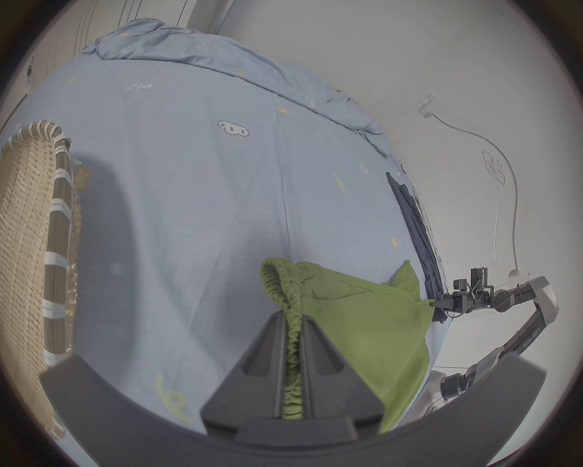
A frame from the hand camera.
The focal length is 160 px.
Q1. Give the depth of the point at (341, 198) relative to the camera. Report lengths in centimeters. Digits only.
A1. 30.4

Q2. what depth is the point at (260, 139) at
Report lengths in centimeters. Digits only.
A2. 24.2

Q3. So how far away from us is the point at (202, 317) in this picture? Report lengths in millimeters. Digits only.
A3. 115

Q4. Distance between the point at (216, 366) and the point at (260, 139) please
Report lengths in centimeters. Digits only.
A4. 31.0

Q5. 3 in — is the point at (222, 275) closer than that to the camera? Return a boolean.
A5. false

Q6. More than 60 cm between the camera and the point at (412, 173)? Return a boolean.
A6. true

